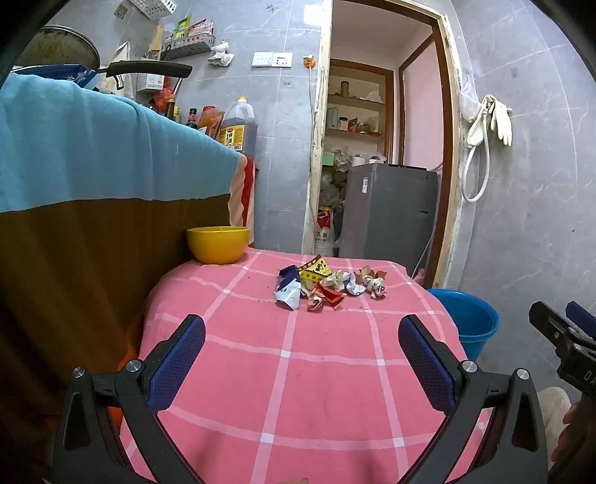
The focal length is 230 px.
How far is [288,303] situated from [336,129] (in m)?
2.097

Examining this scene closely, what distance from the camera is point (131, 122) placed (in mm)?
145

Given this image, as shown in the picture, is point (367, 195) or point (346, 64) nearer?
point (367, 195)

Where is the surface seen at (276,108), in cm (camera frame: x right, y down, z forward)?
(-8.9, -57.4, 79.2)

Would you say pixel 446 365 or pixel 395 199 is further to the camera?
pixel 395 199

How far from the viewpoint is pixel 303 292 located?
34.1cm

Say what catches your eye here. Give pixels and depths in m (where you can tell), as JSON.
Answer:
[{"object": "trash", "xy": [330, 285]}, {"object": "teal cloth", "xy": [93, 149]}, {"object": "pink checked cloth", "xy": [328, 391], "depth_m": 0.179}, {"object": "yellow bowl", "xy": [218, 244], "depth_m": 0.402}, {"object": "grey appliance", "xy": [387, 212], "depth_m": 1.279}]

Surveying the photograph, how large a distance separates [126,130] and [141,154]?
0.040 meters

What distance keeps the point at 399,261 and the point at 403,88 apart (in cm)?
168.7

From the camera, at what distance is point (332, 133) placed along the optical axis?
6.589ft

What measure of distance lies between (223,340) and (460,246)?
115.2 centimetres

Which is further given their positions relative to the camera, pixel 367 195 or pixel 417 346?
pixel 367 195

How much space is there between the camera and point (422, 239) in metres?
1.337

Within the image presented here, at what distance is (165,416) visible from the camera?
126 millimetres

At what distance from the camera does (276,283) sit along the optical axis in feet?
1.262

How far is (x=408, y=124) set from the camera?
166.5cm

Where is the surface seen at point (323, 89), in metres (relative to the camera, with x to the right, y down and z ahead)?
(0.101, -0.673, 0.781)

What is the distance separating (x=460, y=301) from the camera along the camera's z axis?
0.546 metres
